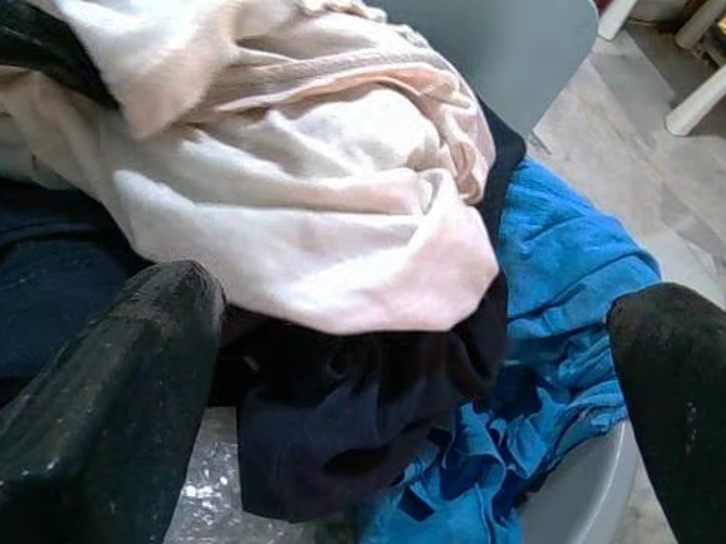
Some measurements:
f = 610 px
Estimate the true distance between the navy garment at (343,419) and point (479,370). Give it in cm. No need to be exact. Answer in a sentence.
A straight line from the navy garment at (343,419) to point (479,370) would be 6 centimeters long.
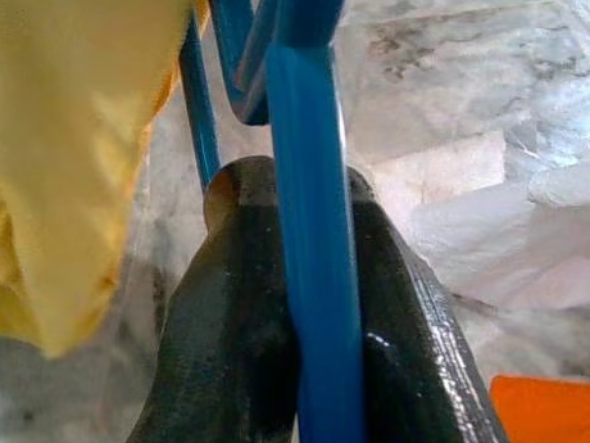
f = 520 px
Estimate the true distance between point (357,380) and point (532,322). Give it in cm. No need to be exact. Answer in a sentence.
A straight line from point (357,380) to point (532,322) would be 111 centimeters long.
